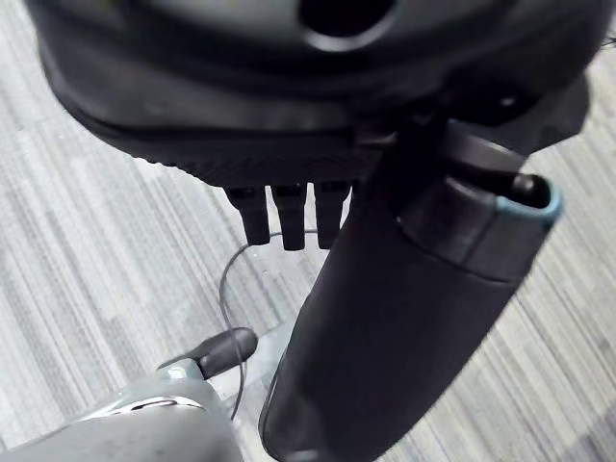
(1) what is distance of pixel column 184, row 308 to the camera
Answer in mm. Format: JSON
Solution: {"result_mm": 623}
(2) Depth comparison between pixel column 542, row 32 and pixel column 13, row 192: which is farther? Format: JSON
Solution: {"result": "pixel column 13, row 192"}
(3) How far does pixel column 141, row 47 lie from the point of view of this shot in mm? Format: JSON
Solution: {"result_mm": 61}
(4) Of the two, pixel column 559, row 52 and pixel column 541, row 407, which is closest to the camera? Format: JSON
Solution: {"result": "pixel column 559, row 52"}
(5) How far off is pixel column 550, row 384 from whoever took this picture in mm? Format: JSON
Solution: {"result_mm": 727}
